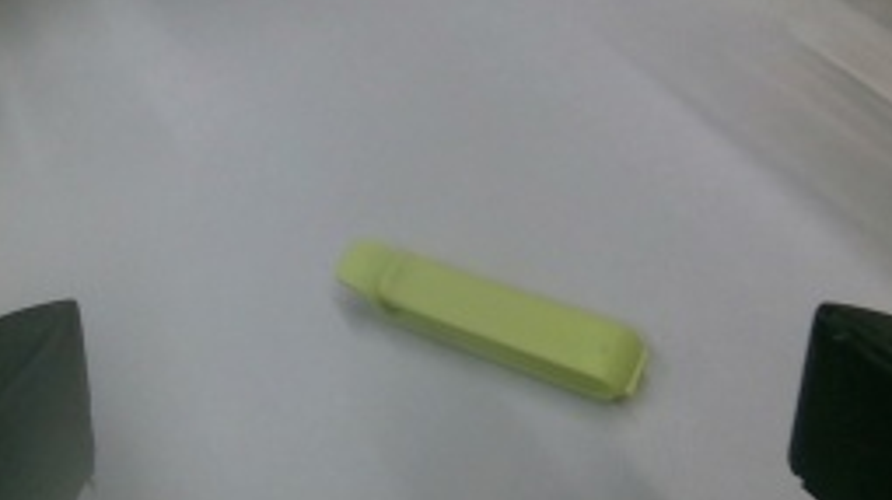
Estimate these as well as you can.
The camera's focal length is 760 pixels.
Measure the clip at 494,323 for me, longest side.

Approximately 6.8cm.

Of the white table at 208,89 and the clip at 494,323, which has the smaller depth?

Closer: the clip

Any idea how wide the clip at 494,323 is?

Somewhere near 1.5cm.

